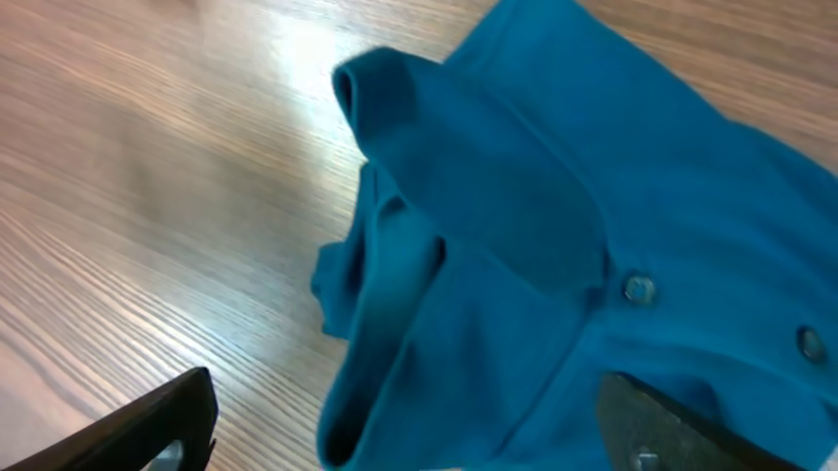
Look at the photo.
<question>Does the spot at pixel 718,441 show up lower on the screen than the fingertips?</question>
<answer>Yep.</answer>
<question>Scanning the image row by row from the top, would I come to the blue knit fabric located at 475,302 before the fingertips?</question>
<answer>Yep.</answer>
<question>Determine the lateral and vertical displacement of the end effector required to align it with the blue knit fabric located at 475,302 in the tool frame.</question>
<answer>Go 1.0 inches to the right and 1.3 inches down.</answer>
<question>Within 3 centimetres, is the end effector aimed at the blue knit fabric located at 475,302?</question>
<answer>nope</answer>
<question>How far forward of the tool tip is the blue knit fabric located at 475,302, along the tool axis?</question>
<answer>3.3 inches in the pointing direction.</answer>
